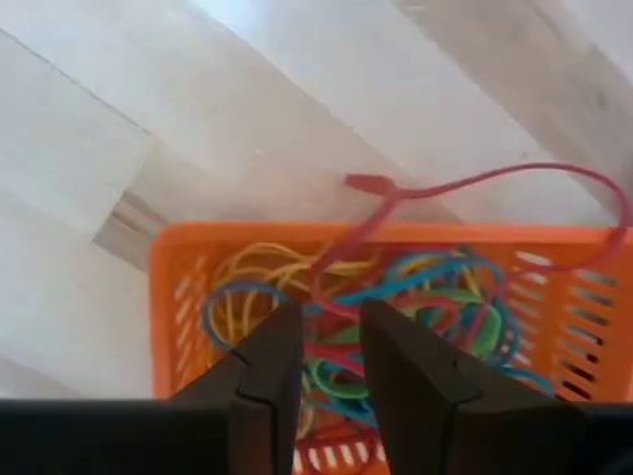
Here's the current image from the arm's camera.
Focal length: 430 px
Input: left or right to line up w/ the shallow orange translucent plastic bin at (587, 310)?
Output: It's right for the shallow orange translucent plastic bin at (587, 310).
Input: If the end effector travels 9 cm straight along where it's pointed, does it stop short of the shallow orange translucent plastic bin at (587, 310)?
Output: no
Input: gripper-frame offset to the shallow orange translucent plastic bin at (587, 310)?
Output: The fingertips will meet the shallow orange translucent plastic bin at (587, 310) after a gripper-frame move of 9.5 cm to the right, 2.1 cm down and 3.8 cm forward.
